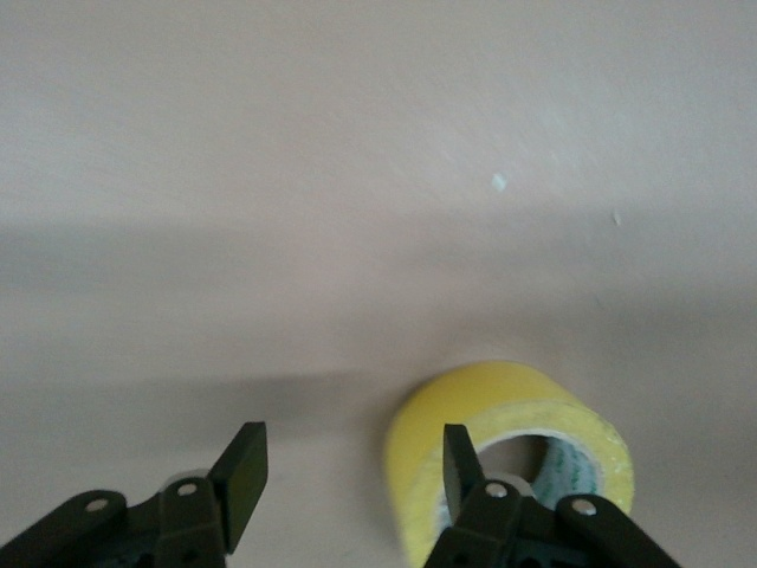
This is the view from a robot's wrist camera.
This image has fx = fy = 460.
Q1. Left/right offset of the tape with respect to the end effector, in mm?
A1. right: 61 millimetres

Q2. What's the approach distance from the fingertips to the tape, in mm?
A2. 28 millimetres

